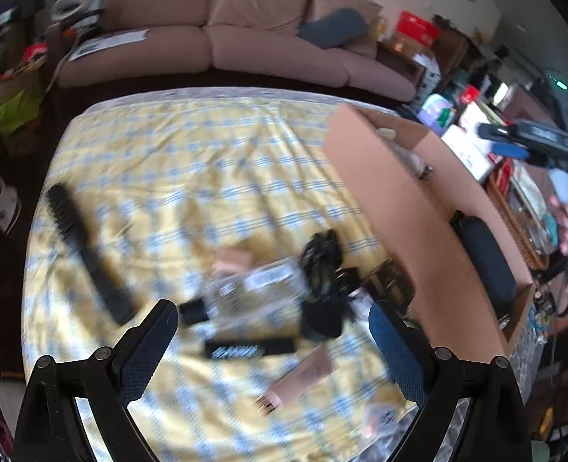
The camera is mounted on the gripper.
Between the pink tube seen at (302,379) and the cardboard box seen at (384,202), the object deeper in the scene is the cardboard box.
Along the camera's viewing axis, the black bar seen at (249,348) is 16 cm out.
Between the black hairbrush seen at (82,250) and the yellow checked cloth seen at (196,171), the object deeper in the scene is the yellow checked cloth.
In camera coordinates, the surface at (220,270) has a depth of 20 cm.
